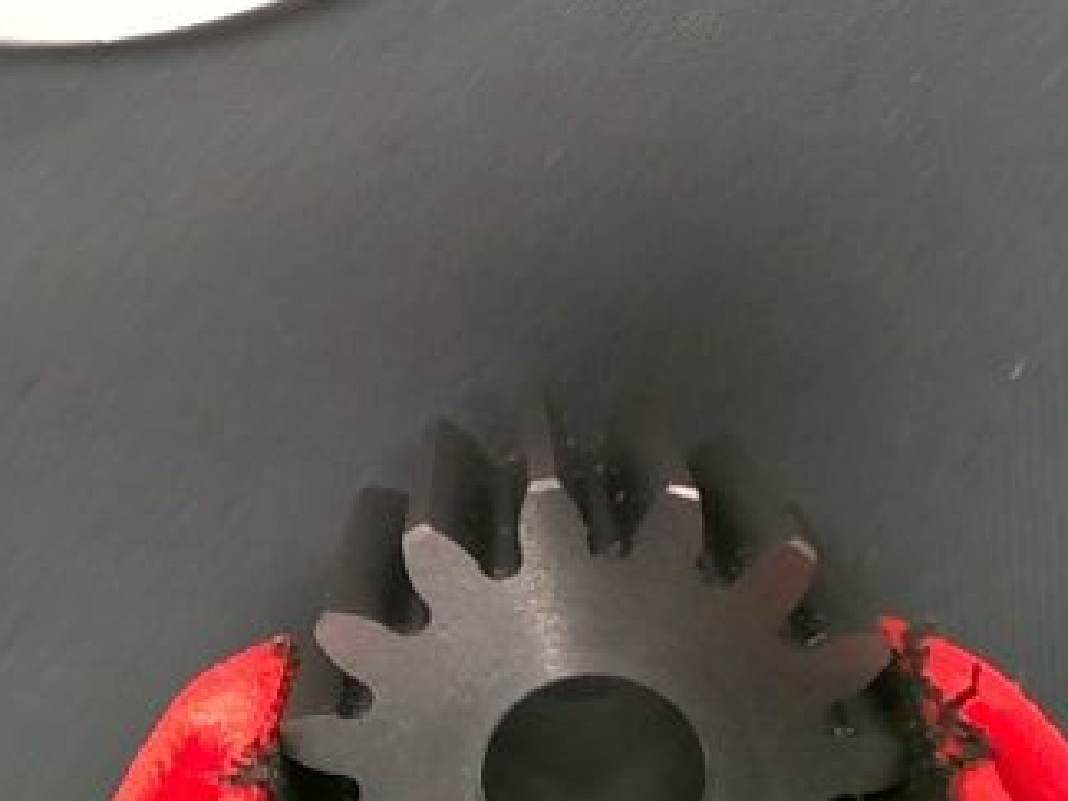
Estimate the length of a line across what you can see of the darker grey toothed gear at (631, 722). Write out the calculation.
Physical size ~ 3.9 cm
Edges: (288, 745), (867, 707)
Apparent size = sqrt((867 - 288)**2 + (745 - 707)**2) = 580 px
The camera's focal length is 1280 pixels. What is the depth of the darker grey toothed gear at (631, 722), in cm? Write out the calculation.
Distance from the camera = focal length * physical size / apparent size = 1280 * 3.9 / 580 = 8.6 cm
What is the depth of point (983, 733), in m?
0.079
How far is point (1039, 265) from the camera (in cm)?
11.7
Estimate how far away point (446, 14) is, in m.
0.114
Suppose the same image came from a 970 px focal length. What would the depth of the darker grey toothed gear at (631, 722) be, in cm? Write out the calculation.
Distance from the camera = focal length * physical size / apparent size = 970 * 3.9 / 580 = 6.5 cm
